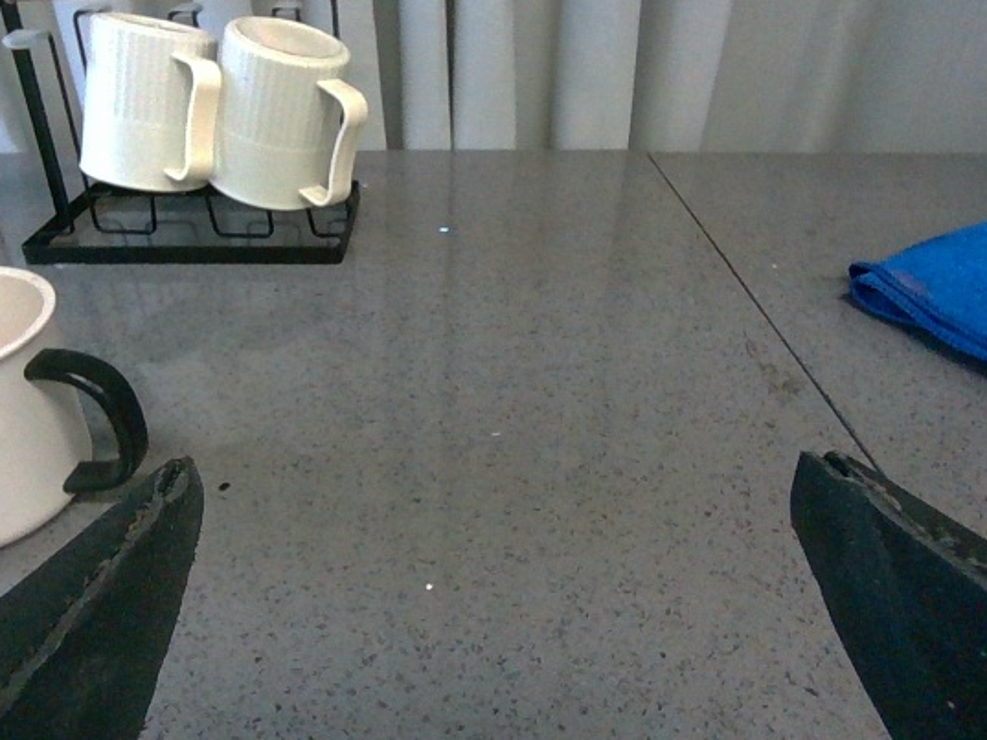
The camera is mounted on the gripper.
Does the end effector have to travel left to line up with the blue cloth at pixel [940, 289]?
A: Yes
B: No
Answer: B
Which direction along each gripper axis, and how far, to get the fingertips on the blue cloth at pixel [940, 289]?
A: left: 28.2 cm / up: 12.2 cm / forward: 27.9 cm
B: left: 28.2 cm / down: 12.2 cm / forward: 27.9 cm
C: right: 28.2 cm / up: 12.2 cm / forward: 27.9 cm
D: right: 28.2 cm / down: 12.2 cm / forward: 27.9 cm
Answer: D
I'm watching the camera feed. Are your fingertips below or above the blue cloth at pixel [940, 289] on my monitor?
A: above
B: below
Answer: B
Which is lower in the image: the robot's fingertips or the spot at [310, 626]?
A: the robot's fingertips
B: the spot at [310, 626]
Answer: B
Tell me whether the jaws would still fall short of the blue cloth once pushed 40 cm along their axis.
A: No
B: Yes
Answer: A
